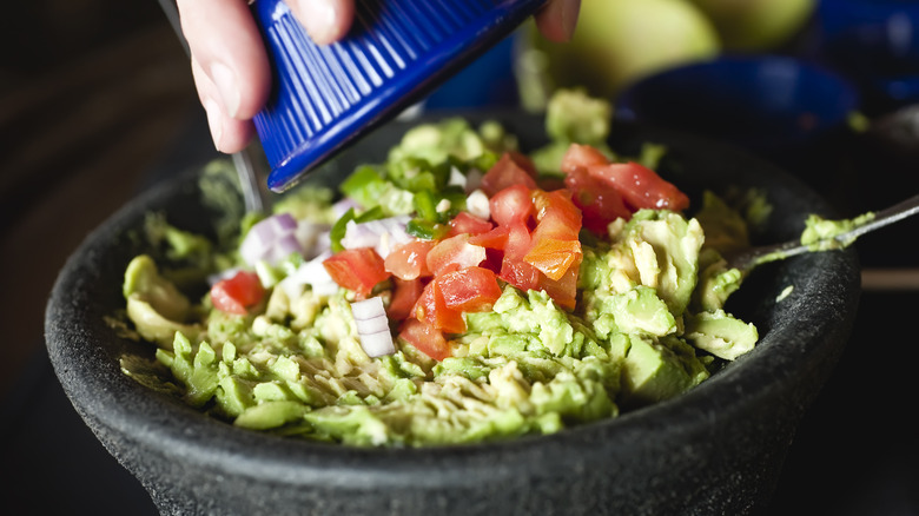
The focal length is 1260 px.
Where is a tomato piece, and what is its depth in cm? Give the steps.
Position in the image: (641, 186)
Endpoints: (589, 166), (688, 206)
Span in the image = √((688 − 589)² + (206 − 166)²) = 107 px
Actual span ≈ 2.5 cm
Distance from the camera = focal length × actual span / span in the image = 1260 × 2.5 / 107 = 29.4 cm
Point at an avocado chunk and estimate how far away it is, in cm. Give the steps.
Position in the image: (659, 370)
Endpoints: (622, 378), (700, 362)
Span in the image = √((700 − 622)² + (378 − 362)²) = 80 px
Actual span ≈ 1.6 cm
Distance from the camera = focal length × actual span / span in the image = 1260 × 1.6 / 80 = 25.2 cm
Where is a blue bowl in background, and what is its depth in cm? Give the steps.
Position in the image: (749, 105)
Endpoints: (620, 96), (855, 110)
Span in the image = √((855 − 620)² + (110 − 96)²) = 235 px
Actual span ≈ 7.9 cm
Distance from the camera = focal length × actual span / span in the image = 1260 × 7.9 / 235 = 42.4 cm
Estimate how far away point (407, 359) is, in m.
0.278
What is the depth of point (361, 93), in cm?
25.1
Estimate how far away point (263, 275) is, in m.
0.308
